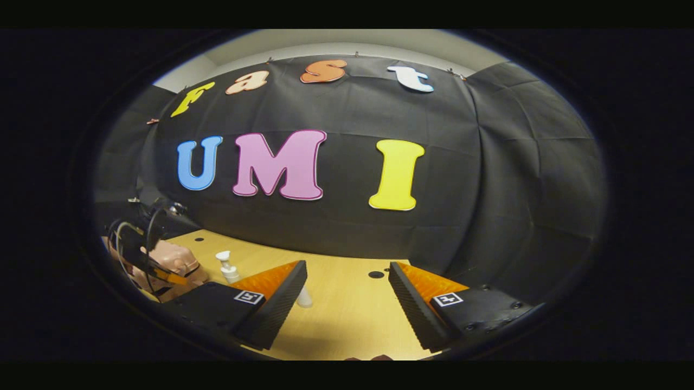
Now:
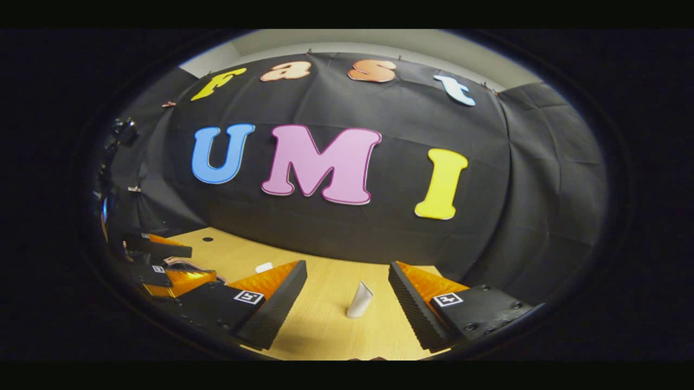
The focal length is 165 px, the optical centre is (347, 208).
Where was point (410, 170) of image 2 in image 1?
[360, 163]
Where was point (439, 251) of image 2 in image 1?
[408, 243]
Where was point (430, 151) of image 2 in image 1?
[379, 143]
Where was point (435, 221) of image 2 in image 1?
[395, 212]
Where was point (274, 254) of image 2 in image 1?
[255, 250]
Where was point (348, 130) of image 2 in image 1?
[297, 133]
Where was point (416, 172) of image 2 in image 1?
[367, 165]
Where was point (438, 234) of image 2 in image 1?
[402, 226]
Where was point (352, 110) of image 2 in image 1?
[301, 113]
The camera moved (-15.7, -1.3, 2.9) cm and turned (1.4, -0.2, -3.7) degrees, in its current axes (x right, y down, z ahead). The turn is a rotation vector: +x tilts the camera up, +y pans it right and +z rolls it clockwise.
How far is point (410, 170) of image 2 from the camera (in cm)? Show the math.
Same point in image 1: (360, 163)
Lens distortion: too large to triangulate
Depth by eye ≈ 50.6 cm
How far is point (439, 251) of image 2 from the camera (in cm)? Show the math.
Same point in image 1: (408, 243)
Lens distortion: too large to triangulate
Depth by eye ≈ 59.1 cm
